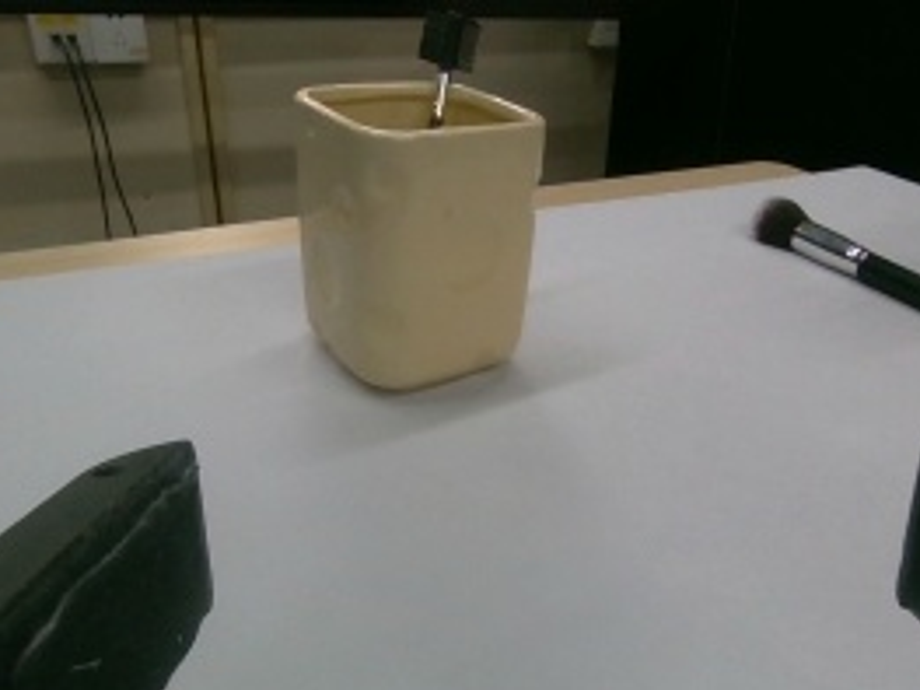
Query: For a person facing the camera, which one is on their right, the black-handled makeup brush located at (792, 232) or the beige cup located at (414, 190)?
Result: The beige cup.
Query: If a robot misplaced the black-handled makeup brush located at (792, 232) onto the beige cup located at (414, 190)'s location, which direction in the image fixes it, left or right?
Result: Right.
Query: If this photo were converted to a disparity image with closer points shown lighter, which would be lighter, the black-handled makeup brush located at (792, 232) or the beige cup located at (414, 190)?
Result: The beige cup.
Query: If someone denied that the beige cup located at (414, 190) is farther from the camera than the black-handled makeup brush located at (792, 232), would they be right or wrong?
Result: Right.
